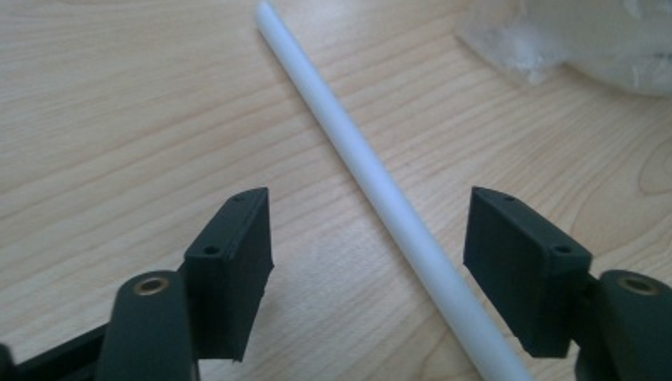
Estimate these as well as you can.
Query: Can you tell how much farther the camera is from point (314, 171) than from point (256, 334)? Report lengths in inches. Tell me briefly.
Result: The front-to-back separation from point (256, 334) back to point (314, 171) is 1.3 inches.
Query: Is point (202, 154) at a shallower depth than point (278, 78)? True or false?
Result: True
Query: what is distance between point (290, 378) and point (228, 331)
Report lengths in inches. Tell me briefly.
Result: Point (290, 378) and point (228, 331) sit about 2.1 inches from each other.
Query: How far from the camera would you say point (290, 378) is? Report lengths in inches. Tell me briefly.
Result: In camera coordinates, point (290, 378) has a depth of 4.4 inches.
